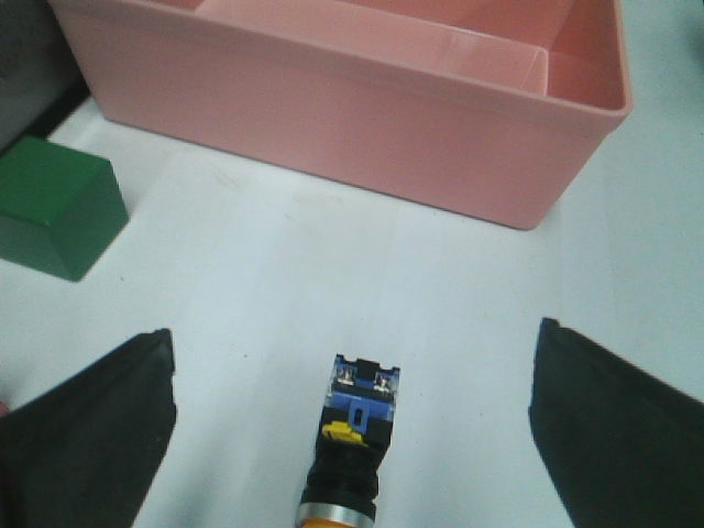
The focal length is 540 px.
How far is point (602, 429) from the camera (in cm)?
8.2
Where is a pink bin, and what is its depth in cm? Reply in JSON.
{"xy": [468, 107], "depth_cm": 26.8}
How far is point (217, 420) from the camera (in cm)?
24.6
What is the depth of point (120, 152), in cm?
34.4
